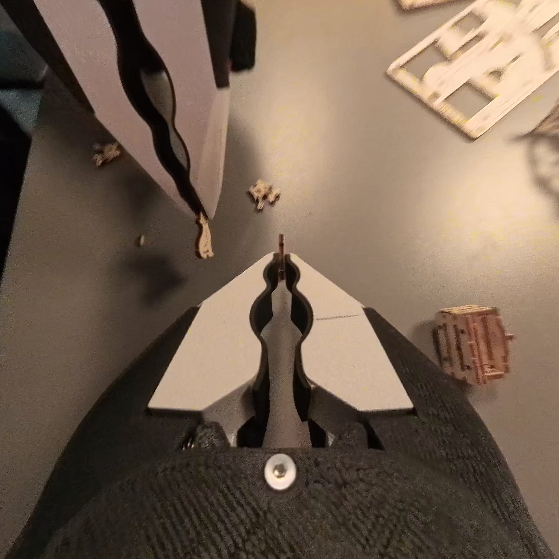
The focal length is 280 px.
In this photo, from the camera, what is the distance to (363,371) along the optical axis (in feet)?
0.240

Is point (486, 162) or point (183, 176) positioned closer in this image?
point (183, 176)

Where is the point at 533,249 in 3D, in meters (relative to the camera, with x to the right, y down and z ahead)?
(0.166, -0.020, 0.177)

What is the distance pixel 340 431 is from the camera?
69 millimetres

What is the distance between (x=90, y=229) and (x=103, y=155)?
5.9cm

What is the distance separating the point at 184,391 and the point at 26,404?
0.536ft

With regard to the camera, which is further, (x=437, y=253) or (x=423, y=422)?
(x=437, y=253)

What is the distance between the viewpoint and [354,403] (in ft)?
0.214

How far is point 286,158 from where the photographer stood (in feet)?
0.668

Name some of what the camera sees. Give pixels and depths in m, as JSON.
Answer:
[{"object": "half-built boxy wooden block", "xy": [471, 343], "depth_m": 0.135}]

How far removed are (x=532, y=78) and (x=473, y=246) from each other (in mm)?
151

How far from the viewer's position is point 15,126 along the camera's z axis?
0.455 meters

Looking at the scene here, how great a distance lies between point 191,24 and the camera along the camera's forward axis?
0.338 ft

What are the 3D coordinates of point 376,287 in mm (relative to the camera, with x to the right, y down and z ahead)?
(62, 5, 175)

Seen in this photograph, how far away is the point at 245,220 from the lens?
19.2 cm

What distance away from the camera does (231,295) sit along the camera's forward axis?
10.3cm

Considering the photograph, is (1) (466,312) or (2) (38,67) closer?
(1) (466,312)

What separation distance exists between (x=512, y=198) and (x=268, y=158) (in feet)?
0.566
